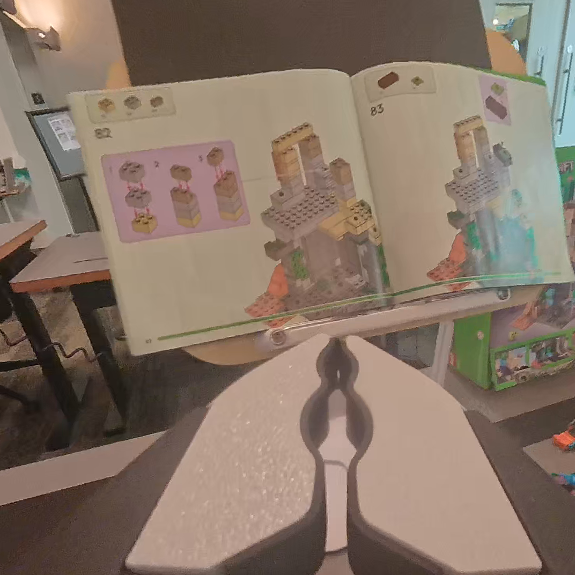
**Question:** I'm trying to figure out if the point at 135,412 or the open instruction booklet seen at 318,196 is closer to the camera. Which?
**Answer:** Looking at the point at 135,412 and the open instruction booklet seen at 318,196, what sits nearer the lens is the open instruction booklet seen at 318,196.

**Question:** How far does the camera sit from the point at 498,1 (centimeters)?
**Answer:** Measured from the camera, the point at 498,1 is 454.0 cm away.

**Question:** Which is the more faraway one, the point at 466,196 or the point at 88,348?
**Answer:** When the point at 466,196 and the point at 88,348 are compared by camera distance, the farther is the point at 88,348.

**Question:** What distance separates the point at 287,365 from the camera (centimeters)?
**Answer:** The point at 287,365 is at a depth of 10.8 cm.

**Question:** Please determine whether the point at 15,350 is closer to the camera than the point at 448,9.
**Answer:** No.

